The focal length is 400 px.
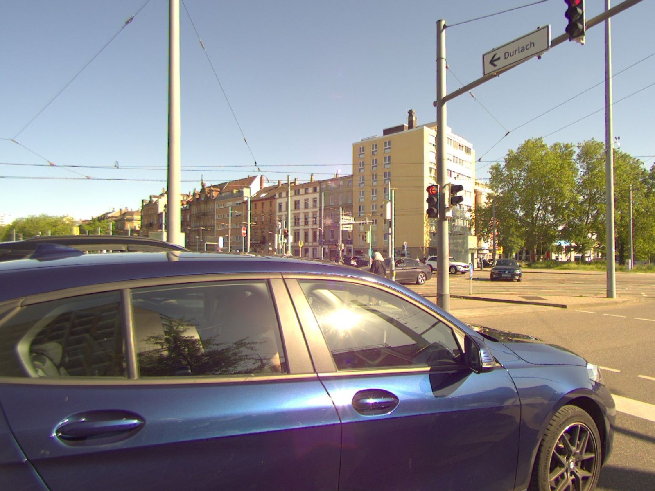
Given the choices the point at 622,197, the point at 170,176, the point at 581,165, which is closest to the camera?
the point at 170,176

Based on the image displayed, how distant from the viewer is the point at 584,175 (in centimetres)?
5935

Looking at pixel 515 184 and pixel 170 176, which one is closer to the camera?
pixel 170 176

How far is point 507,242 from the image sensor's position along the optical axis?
2307 inches

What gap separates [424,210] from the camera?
33.1 ft

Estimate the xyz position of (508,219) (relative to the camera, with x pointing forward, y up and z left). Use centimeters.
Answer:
(6492, 412, -2955)

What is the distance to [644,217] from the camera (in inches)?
2503

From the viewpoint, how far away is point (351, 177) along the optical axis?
256 feet

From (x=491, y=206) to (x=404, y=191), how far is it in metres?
14.9

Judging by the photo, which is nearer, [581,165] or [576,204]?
[576,204]

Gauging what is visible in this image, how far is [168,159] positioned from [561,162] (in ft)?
200

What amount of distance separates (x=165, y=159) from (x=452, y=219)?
6929 cm

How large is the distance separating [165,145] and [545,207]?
6878cm

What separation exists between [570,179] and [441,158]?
59370 millimetres

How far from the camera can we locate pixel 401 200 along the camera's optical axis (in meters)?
70.0

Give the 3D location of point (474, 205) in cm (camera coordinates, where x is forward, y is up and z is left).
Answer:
(6620, 640, -2447)

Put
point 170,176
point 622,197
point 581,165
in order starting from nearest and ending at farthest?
point 170,176 → point 622,197 → point 581,165

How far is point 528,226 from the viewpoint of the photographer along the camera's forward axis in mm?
66645

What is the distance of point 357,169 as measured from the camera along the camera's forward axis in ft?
254

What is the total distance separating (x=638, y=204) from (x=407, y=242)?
112 ft

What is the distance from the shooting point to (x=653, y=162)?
218 feet

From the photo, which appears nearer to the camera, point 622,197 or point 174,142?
point 174,142

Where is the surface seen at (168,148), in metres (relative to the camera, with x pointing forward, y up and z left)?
(8.47, 1.93, 3.28)
